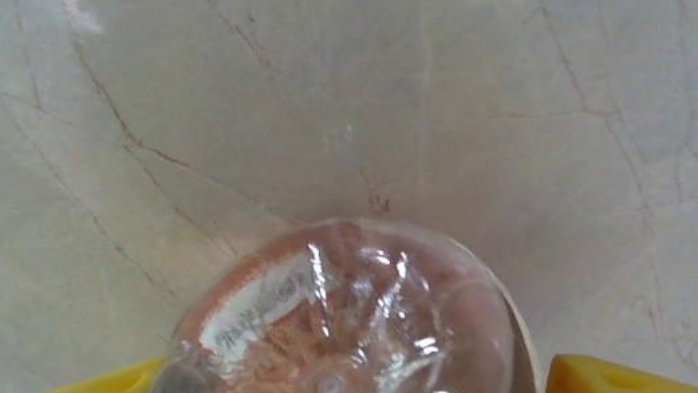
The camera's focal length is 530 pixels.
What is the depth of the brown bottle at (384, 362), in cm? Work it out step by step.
True span ≈ 5.2 cm
Edges: (168, 362), (533, 362)
Span in pixels = 533 - 168 = 365 px
Distance = focal length × true span / span in pixels = 530 × 5.2 / 365 = 7.6 cm
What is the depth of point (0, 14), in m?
0.071
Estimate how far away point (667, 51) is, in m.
0.086
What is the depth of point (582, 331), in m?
0.122
